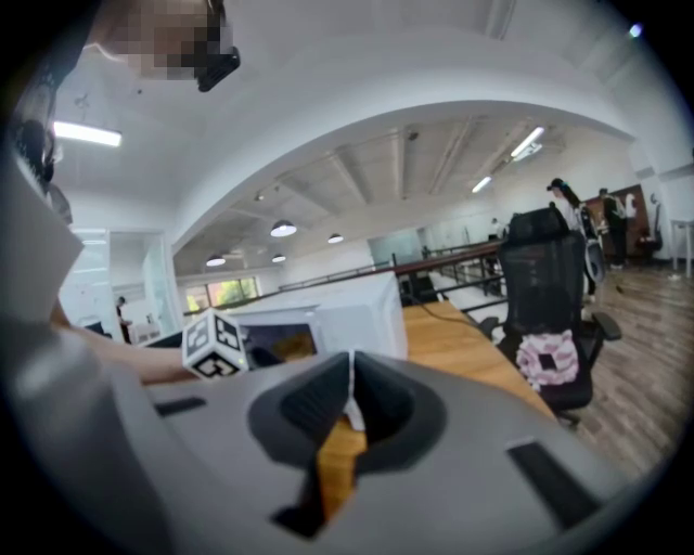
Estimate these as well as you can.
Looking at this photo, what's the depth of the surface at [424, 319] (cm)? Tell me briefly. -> I'd estimate 68.2 centimetres.
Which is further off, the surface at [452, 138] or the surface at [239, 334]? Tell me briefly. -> the surface at [452, 138]
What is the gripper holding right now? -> The gripper doesn't appear to be holding anything.
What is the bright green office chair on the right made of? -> The office chair on the right is black, not green, and its back looks like mesh.
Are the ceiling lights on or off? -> On
